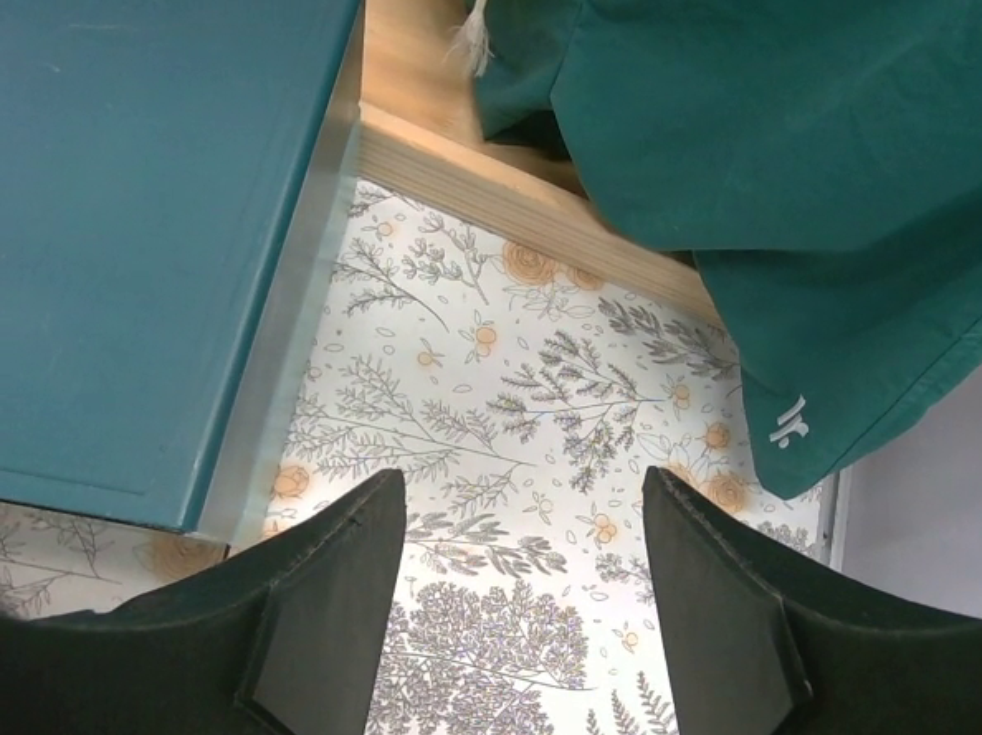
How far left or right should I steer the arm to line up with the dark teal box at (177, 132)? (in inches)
left 4.9 in
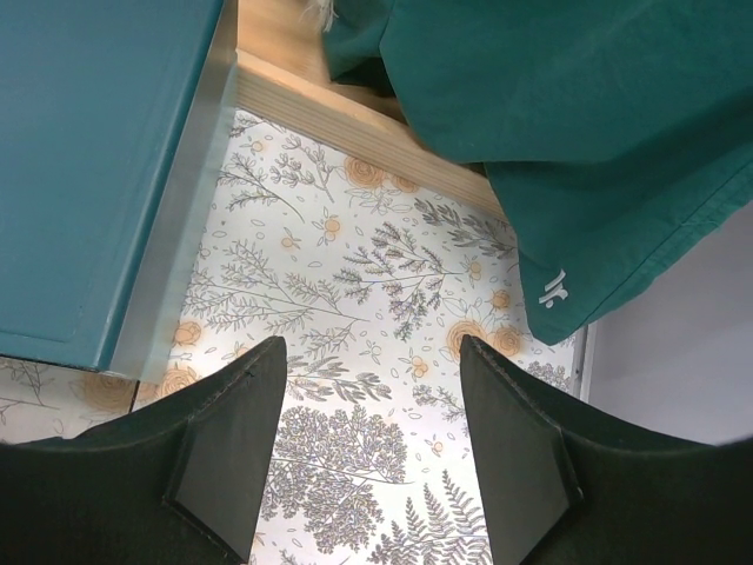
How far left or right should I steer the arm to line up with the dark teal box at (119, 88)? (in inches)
left 4.6 in
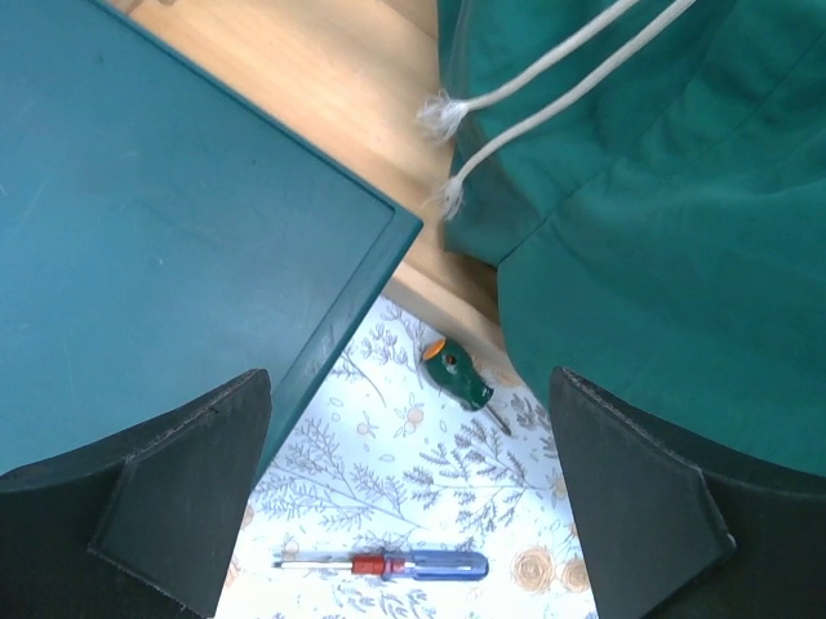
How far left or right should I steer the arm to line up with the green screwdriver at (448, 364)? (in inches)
right 1.1 in
